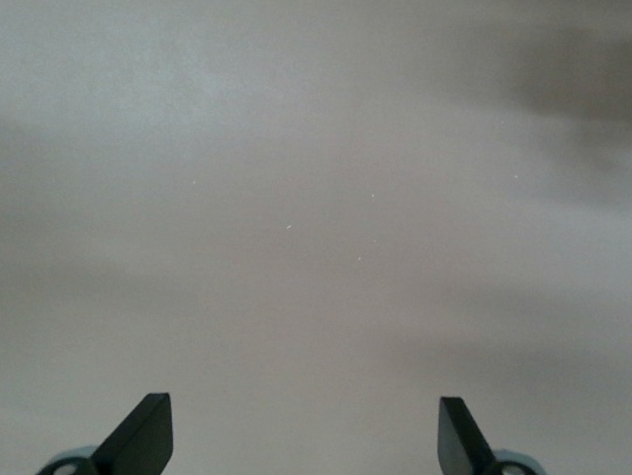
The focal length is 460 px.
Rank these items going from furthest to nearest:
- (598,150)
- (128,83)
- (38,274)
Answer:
(38,274), (128,83), (598,150)

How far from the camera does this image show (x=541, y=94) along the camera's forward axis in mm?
516

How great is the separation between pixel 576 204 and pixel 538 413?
0.28 metres

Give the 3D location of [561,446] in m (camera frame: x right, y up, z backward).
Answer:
(0.326, -0.277, -0.580)

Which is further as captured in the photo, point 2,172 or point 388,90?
point 2,172

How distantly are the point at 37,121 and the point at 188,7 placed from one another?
23.8 centimetres

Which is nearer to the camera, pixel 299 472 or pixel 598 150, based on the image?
pixel 598 150

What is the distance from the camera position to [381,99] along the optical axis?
1.759ft

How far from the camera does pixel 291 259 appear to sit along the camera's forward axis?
1.897ft

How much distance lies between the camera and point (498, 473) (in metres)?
0.10

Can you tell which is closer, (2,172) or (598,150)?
(598,150)

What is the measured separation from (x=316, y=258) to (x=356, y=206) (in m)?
0.08

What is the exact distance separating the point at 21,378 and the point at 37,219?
0.744ft

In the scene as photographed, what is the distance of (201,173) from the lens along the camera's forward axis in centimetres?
57.2

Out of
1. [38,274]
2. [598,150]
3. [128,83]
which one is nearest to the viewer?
[598,150]

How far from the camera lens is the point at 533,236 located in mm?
543

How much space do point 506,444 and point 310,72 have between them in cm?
54.0

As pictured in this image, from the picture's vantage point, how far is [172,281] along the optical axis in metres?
0.60

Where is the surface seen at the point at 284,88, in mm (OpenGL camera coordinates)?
(-37, 176, -546)

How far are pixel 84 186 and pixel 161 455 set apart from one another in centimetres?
52.8

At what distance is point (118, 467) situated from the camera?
11.6 centimetres

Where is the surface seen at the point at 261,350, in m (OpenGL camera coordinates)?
(-0.071, -0.149, -0.602)

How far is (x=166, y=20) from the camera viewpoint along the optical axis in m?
0.55
